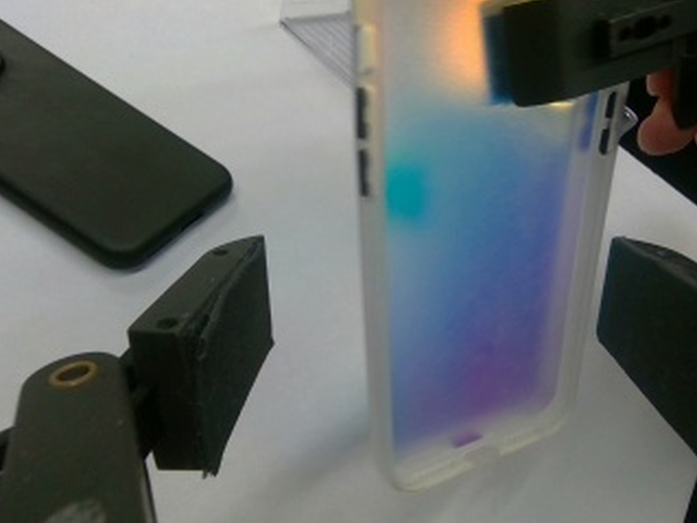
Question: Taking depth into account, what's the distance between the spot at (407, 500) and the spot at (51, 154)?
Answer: 8.3 inches

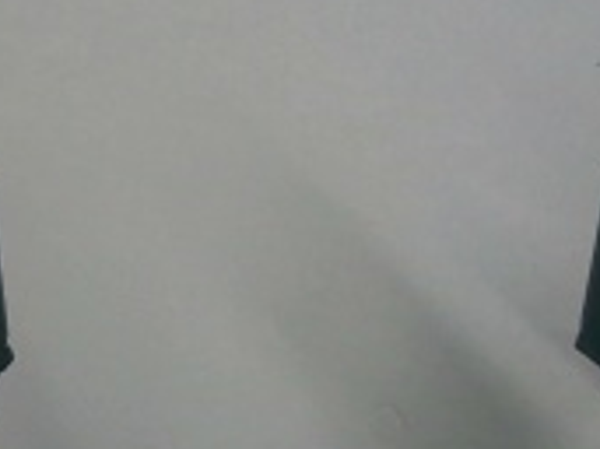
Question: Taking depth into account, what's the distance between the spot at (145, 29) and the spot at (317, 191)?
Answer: 2.8 inches

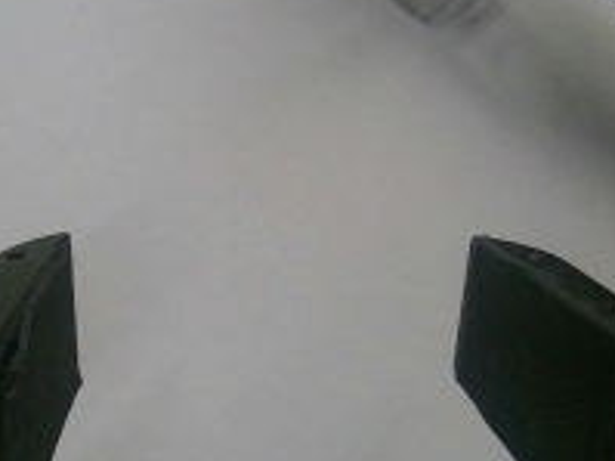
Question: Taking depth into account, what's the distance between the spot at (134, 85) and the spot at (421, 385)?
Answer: 5.7 inches

